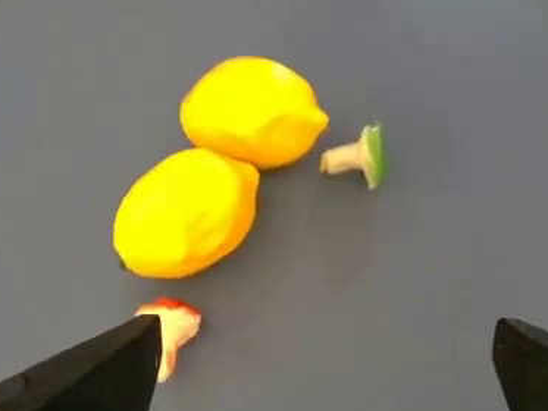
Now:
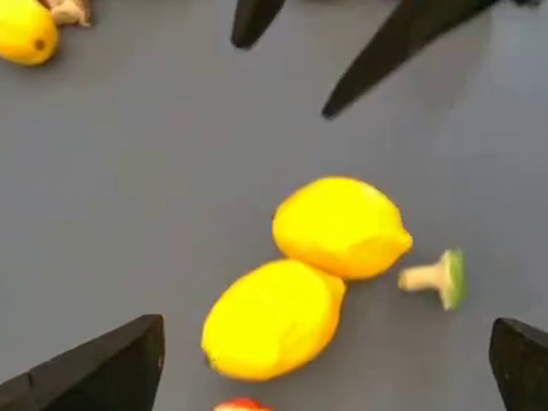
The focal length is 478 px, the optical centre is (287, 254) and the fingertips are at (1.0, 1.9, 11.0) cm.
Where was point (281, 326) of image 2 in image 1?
[188, 218]
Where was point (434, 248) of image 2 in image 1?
[352, 125]
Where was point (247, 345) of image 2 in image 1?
[159, 244]
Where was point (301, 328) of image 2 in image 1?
[209, 218]
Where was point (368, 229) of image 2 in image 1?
[276, 109]
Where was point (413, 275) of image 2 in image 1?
[334, 156]
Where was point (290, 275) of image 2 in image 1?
[196, 167]
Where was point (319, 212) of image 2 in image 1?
[225, 95]
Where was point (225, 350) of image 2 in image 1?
[138, 250]
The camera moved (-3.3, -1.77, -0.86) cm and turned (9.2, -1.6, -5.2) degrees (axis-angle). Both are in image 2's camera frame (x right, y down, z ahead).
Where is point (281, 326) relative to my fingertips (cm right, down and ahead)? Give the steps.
In image 1: (188, 218)
Lens distortion: small
Without the rotation = (188, 218) rotated by (-9.2, 1.6, 5.2) degrees = (202, 287)
Disparity in x = 202 - 281 = -79 px
Pixels from centre = 202 - 287 = -85 px
Depth = (focal length * move right - pixels from centre * move ahead) / disparity = (478 * (-3.3) - (-85) * (-0.86)) / (-79) = (-1577.4 - 73.1) / (-79) = -1650.5 / (-79) = 20.9 cm
Right of the camera = (x - centre x) * depth / focal length = (281 - 287) * 20.9 / 478 = -0.3 cm
Down from the camera = (y - centre y) * depth / focal length = (326 - 254) * 20.9 / 478 = 3.1 cm
From the fingertips = (right, down, depth) - fingertips = (-0.3, 3.1, 20.9) - (1.0, 1.9, 11.0) = (-1.3, 1.2, 9.9) cm
Between the fingers? no
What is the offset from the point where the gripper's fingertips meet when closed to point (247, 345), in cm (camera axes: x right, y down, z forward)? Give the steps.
In image 1: (159, 244)
Lens distortion: small
Without the rotation = (159, 244) rotated by (-9.2, 1.6, 5.2) degrees = (170, 310)
Disparity in x = 170 - 247 = -77 px
Pixels from centre = 170 - 287 = -117 px
Depth = (focal length * move right - pixels from centre * move ahead) / disparity = (478 * (-3.3) - (-117) * (-0.86)) / (-77) = (-1577.4 - 100.62) / (-77) = -1678.02 / (-77) = 21.8 cm
Right of the camera = (x - centre x) * depth / focal length = (247 - 287) * 21.8 / 478 = -1.8 cm
Down from the camera = (y - centre y) * depth / focal length = (345 - 254) * 21.8 / 478 = 4.2 cm
From the fingertips = (right, down, depth) - fingertips = (-1.8, 4.2, 21.8) - (1.0, 1.9, 11.0) = (-2.8, 2.3, 10.8) cm
Between the fingers? no
